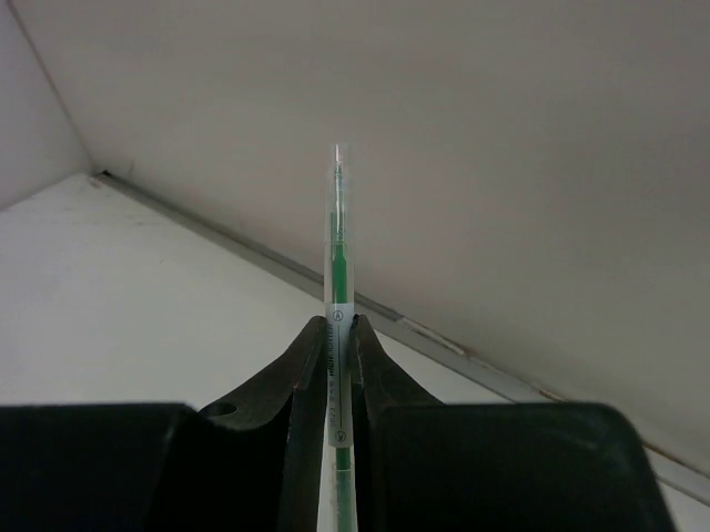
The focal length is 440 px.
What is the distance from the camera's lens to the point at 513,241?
0.36 metres

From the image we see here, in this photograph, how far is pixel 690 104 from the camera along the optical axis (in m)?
0.24

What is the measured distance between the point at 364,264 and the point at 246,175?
175 mm

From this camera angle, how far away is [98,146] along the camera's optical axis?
2.260 feet

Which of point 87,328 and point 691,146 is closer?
point 691,146

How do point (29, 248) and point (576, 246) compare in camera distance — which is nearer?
point (576, 246)

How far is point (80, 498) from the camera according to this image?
0.097ft

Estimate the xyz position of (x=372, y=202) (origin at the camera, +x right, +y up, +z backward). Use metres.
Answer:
(0.015, 0.066, -0.430)

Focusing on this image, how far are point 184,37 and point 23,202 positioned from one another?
427 mm

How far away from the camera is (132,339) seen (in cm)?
48.4

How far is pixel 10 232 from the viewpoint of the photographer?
0.61 meters

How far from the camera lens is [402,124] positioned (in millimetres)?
355

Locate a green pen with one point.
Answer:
(336, 237)

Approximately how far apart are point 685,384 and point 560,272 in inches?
5.38

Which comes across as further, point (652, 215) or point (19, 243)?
point (19, 243)

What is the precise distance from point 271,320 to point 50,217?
0.40 metres

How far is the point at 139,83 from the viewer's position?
1.716 feet

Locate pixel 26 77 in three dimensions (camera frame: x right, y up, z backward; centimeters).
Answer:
(-47.4, 27.5, -62.1)
